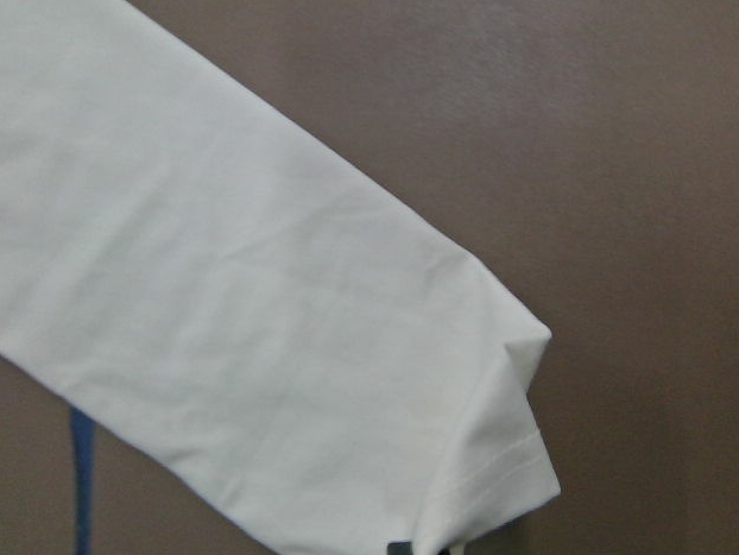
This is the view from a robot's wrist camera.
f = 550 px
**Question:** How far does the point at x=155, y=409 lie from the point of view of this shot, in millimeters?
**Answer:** The distance between the lens and the point at x=155, y=409 is 224 mm.

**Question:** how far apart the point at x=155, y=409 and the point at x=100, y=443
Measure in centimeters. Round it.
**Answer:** The vector from the point at x=155, y=409 to the point at x=100, y=443 has a length of 3 cm.

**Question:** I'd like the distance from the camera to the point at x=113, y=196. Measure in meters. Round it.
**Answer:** The estimated depth of the point at x=113, y=196 from the camera is 0.23 m.

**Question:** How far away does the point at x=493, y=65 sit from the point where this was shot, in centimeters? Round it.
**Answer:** The depth of the point at x=493, y=65 is 22 cm.

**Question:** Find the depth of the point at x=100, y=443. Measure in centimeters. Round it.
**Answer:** The point at x=100, y=443 sits 23 cm from the camera.

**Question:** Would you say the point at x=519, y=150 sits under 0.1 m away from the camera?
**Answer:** No

